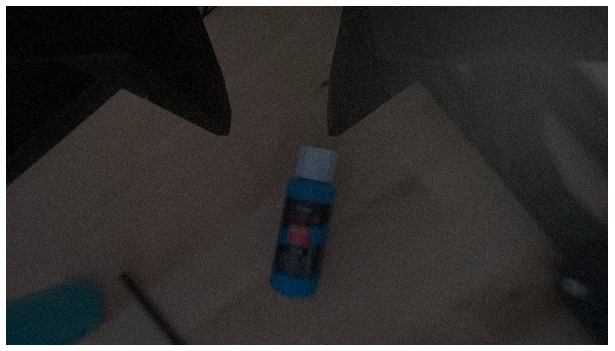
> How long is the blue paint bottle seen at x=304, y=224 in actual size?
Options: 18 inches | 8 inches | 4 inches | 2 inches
4 inches
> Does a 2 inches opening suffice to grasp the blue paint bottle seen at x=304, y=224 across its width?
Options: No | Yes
Yes
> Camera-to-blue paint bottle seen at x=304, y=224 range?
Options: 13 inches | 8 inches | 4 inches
8 inches
